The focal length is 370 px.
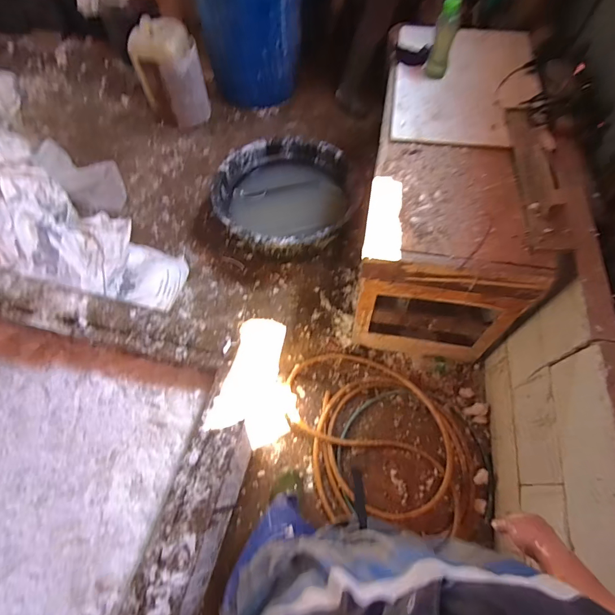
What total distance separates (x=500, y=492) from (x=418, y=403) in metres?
0.392

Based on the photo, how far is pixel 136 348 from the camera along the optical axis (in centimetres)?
121.7

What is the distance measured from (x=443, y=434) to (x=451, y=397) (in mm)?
186

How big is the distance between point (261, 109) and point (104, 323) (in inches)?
73.18

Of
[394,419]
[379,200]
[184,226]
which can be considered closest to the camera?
[379,200]

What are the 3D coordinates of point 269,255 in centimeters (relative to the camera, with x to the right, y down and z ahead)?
(-18.6, -25.6, 180.5)

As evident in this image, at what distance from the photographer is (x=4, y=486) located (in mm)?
1167

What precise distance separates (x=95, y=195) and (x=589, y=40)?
2409 mm

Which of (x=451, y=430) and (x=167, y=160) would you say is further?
(x=167, y=160)

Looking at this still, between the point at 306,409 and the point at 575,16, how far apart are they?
1.896 metres

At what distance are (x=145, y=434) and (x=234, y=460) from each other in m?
0.347

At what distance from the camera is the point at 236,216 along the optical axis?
1913 mm

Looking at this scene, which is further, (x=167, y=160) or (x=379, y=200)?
(x=167, y=160)

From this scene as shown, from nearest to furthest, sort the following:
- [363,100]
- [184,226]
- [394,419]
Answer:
[394,419] → [184,226] → [363,100]

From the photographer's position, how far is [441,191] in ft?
3.809

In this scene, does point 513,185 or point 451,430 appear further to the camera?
point 451,430

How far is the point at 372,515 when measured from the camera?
4.177 ft

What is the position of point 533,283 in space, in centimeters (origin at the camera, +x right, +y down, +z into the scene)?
(63.6, -6.7, 103.0)

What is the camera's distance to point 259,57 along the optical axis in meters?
2.185

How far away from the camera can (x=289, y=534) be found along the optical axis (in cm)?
123.2

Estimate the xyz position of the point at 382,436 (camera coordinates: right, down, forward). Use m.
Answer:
(0.285, 0.492, 1.397)

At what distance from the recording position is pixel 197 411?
1.229 m

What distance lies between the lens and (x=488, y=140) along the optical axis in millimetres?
1268
